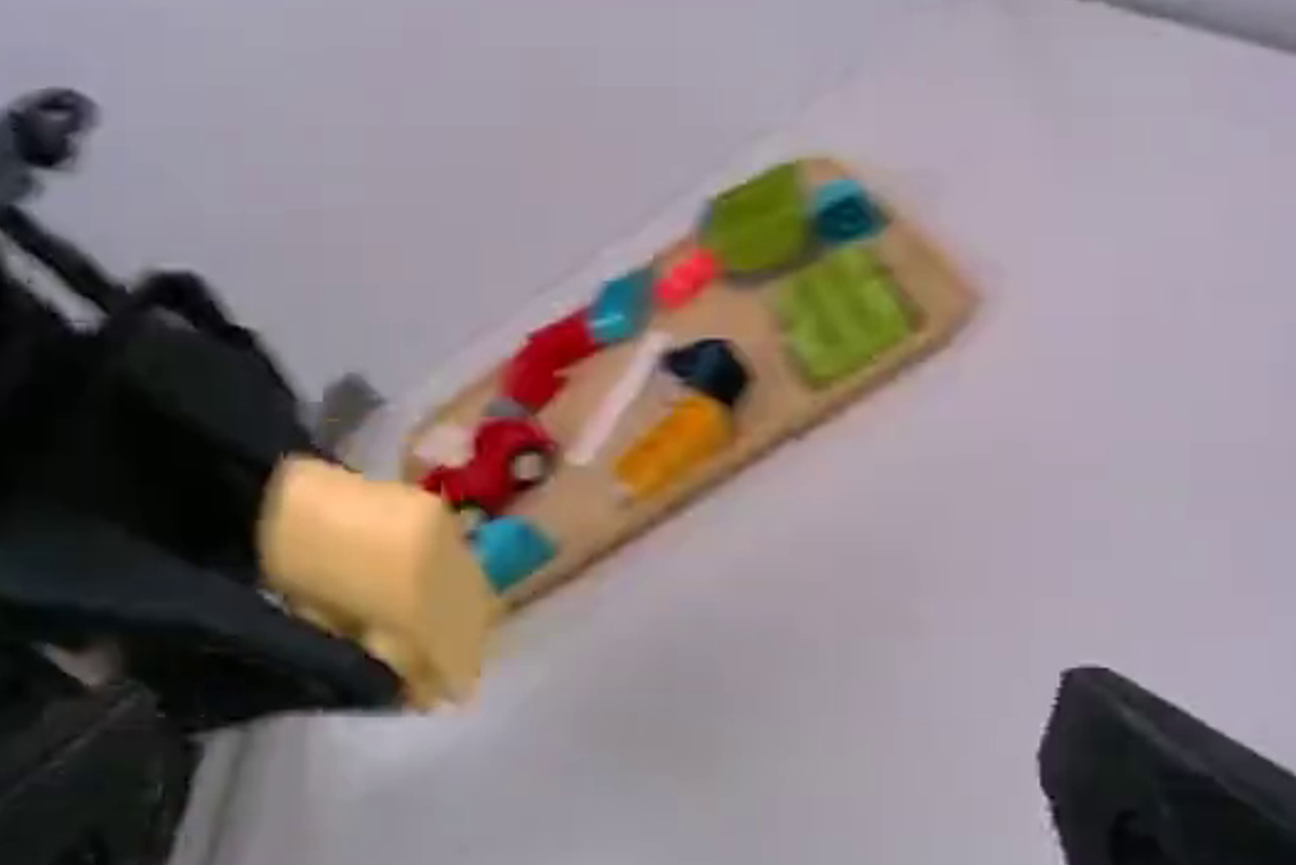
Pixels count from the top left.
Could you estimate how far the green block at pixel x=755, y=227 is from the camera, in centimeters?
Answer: Around 57.9 cm
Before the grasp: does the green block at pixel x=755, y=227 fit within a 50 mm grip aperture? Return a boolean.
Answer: False
